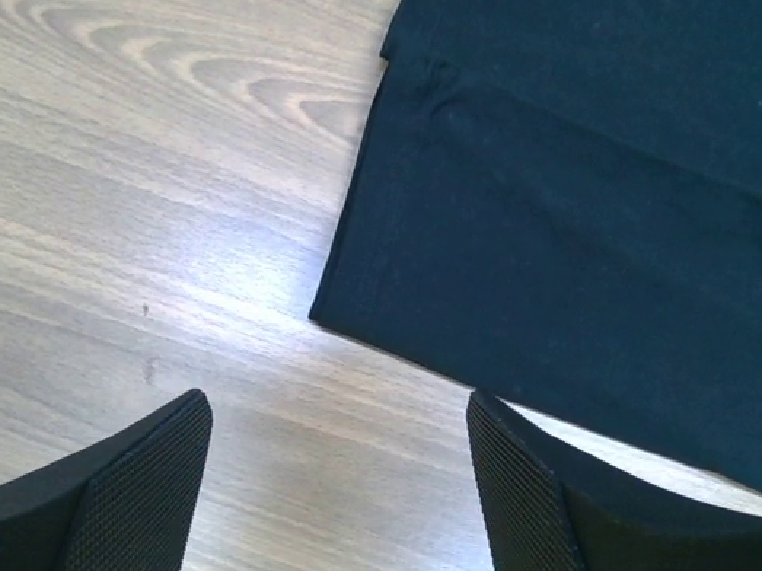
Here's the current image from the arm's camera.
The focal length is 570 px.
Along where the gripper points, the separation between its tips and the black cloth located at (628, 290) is 9.5 cm.
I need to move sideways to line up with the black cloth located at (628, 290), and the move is 12.8 cm right.
